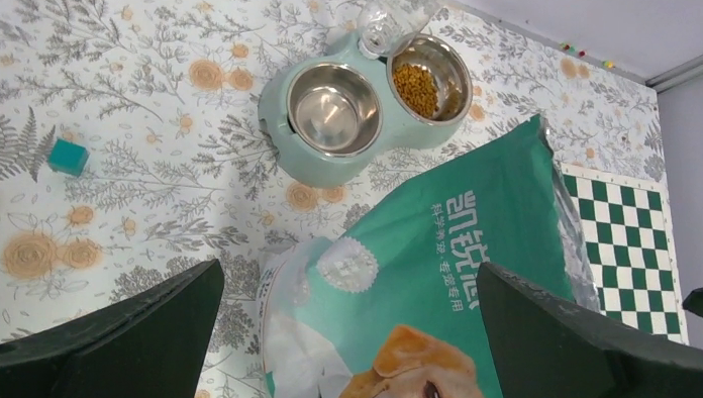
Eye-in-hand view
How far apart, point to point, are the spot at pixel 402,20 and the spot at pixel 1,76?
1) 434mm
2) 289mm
1) 434mm
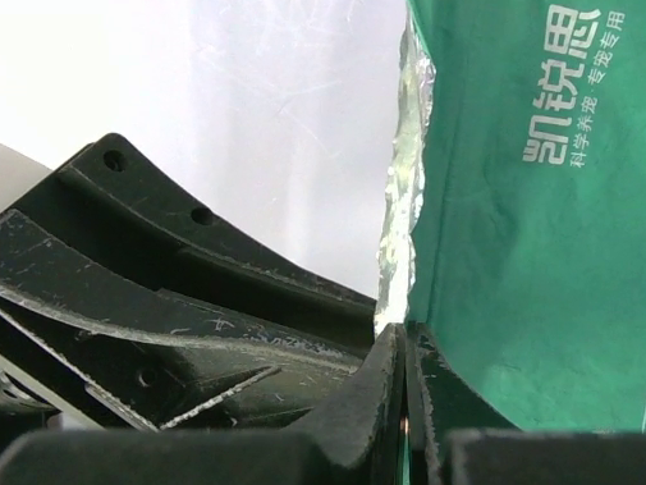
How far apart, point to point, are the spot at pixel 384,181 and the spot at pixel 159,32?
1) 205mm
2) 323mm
2) 323mm
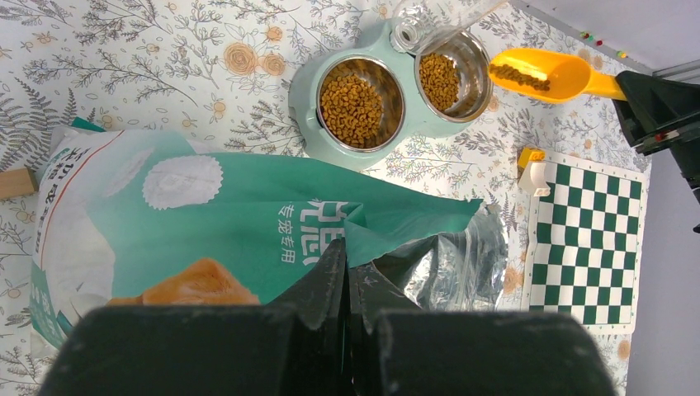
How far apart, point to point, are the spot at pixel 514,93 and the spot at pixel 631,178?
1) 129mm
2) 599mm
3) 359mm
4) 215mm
3) 359mm
